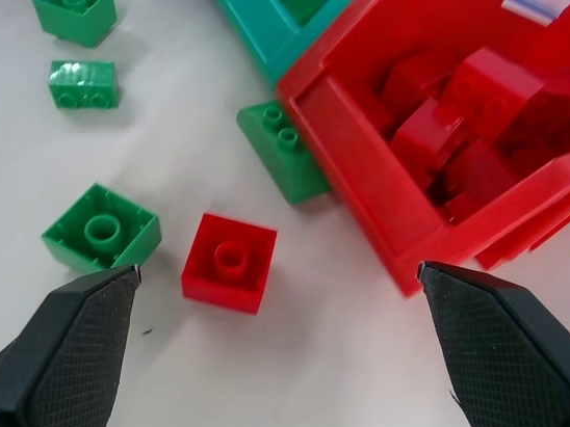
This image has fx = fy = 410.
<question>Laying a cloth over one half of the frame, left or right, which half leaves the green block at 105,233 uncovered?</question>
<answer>right</answer>
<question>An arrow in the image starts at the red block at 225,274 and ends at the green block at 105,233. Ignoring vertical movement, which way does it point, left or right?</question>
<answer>left</answer>
